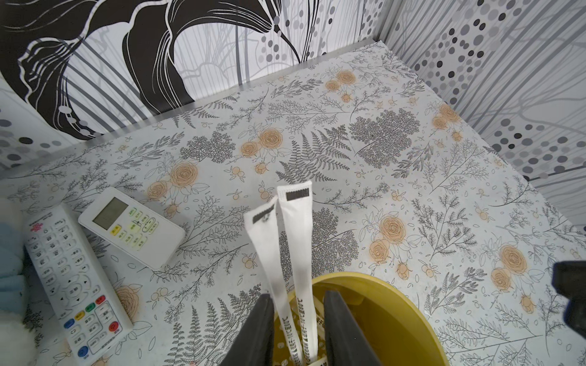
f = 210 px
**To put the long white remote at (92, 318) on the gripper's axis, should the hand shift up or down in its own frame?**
Shift down.

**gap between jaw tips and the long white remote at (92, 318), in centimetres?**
26.8 centimetres, roughly.

